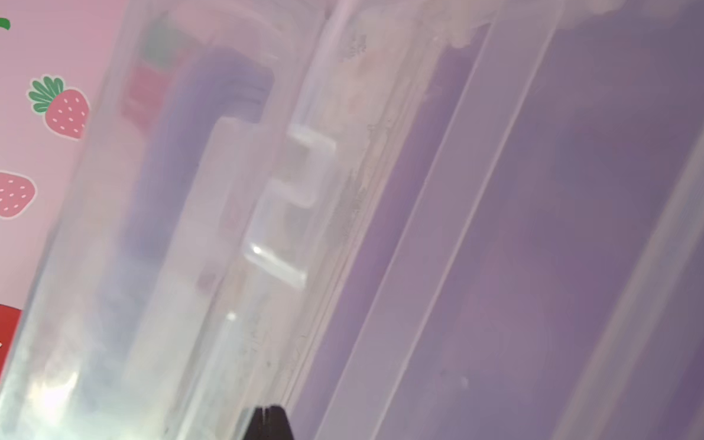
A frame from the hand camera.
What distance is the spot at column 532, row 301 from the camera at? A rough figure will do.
I'd say 8 inches.
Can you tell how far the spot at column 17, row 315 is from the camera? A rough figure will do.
21 inches.
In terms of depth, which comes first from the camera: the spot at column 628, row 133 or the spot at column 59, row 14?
The nearer one is the spot at column 628, row 133.
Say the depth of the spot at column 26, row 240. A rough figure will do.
The spot at column 26, row 240 sits about 20 inches away.
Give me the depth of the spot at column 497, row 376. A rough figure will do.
About 8 inches from the camera.
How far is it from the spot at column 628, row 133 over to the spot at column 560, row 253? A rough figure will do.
It comes to 2 inches.
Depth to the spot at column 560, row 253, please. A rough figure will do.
8 inches or so.
